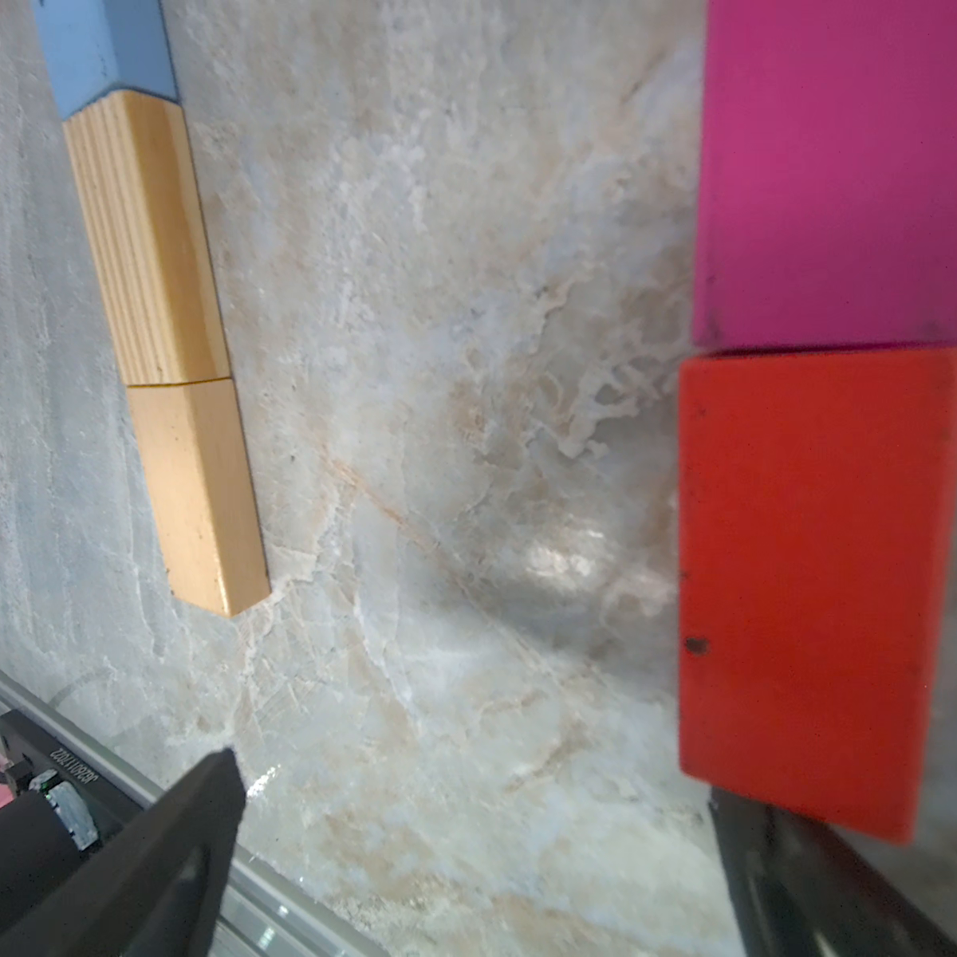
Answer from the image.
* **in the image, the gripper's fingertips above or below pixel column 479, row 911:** above
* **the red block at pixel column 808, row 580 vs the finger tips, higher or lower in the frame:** higher
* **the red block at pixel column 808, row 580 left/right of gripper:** right
